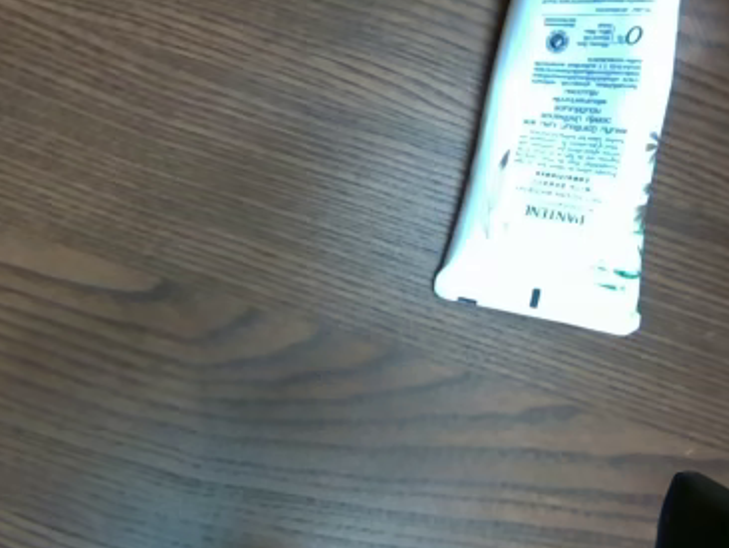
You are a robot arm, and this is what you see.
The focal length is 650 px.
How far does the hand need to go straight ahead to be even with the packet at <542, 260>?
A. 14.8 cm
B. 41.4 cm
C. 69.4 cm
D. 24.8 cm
A

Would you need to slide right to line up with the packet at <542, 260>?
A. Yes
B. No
A

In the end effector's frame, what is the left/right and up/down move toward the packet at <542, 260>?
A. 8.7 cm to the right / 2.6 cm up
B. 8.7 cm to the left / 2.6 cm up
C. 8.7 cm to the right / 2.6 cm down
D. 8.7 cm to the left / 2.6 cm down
C

